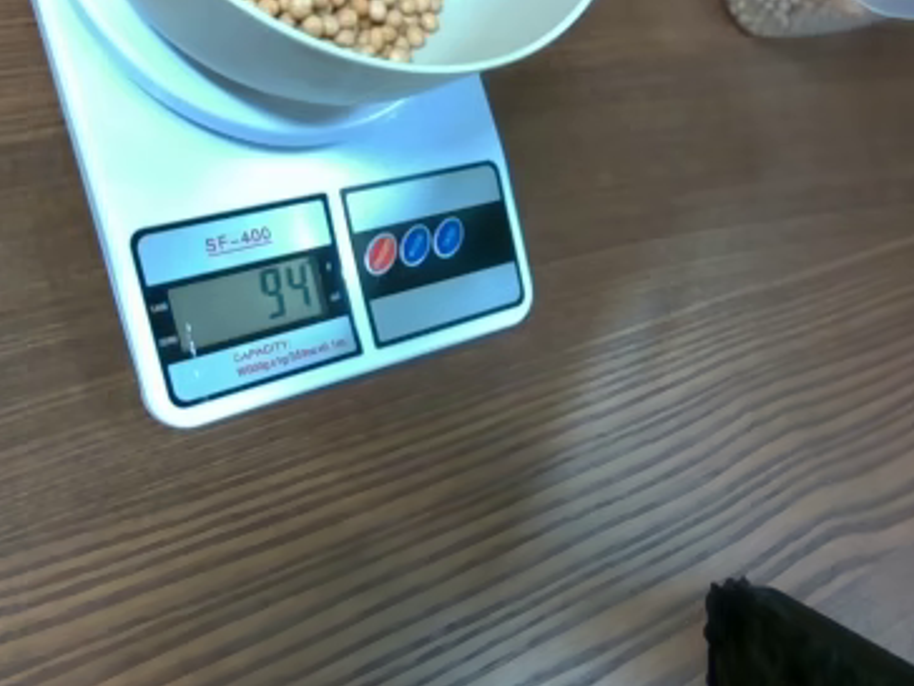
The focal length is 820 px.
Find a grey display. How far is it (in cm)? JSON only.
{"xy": [262, 300], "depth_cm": 26.2}
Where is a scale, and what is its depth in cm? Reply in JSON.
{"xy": [312, 232], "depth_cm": 27.0}
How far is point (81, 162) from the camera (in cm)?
24.6
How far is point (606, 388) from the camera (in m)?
0.340
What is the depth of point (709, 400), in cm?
36.5
